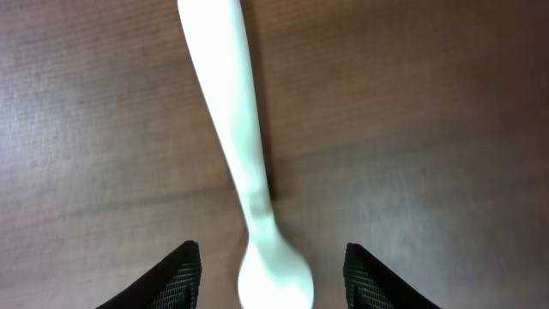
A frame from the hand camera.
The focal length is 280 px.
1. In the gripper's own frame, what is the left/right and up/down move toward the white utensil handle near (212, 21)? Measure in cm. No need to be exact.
Left 2 cm, up 7 cm.
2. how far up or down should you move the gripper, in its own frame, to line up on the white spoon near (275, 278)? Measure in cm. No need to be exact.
Down 3 cm.
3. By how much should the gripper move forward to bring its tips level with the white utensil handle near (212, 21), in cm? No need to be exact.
4 cm.
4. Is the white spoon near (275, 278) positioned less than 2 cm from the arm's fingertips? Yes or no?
No.
